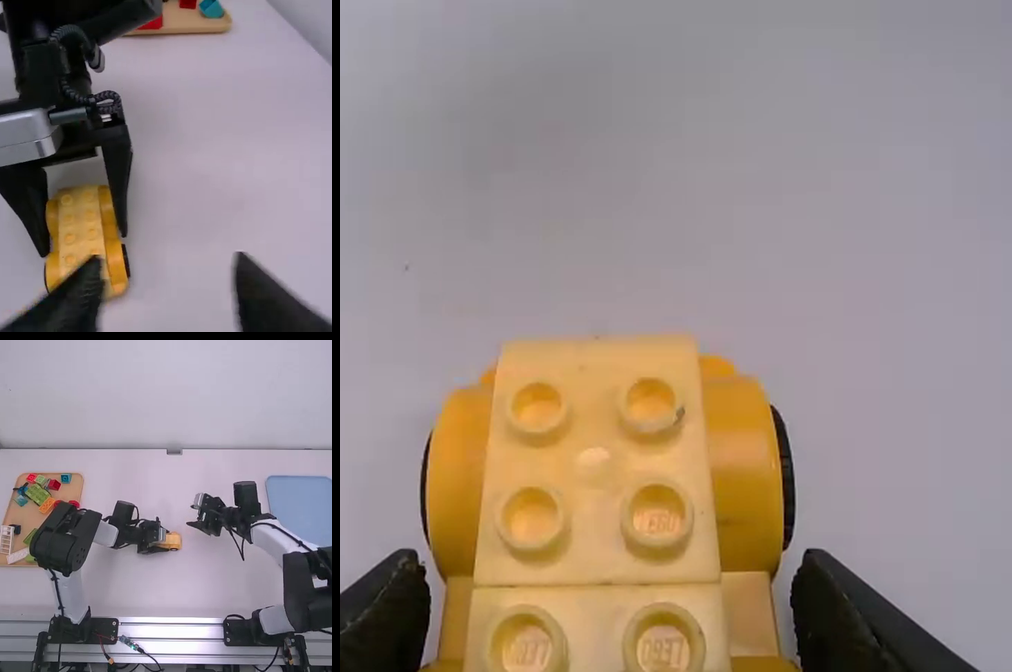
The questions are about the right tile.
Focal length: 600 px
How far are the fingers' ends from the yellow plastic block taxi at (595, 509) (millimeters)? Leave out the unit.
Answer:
25
